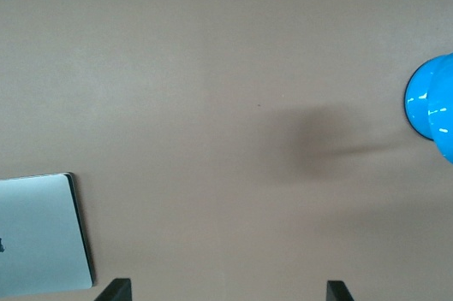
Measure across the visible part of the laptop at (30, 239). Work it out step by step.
Real span ≈ 21.0 cm
Edges: (24, 177), (36, 292)
Apparent span = √((36 - 24)² + (292 - 177)²) = 116 px
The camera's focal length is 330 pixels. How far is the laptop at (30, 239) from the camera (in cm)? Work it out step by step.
Distance from the camera = focal length · real span / apparent span = 330 · 21.0 / 116 = 59.7 cm
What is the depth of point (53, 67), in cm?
53.6
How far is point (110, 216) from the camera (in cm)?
57.6
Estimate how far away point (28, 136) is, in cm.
55.3
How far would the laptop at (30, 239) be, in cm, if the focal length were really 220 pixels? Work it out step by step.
Distance from the camera = focal length · real span / apparent span = 220 · 21.0 / 116 = 39.8 cm
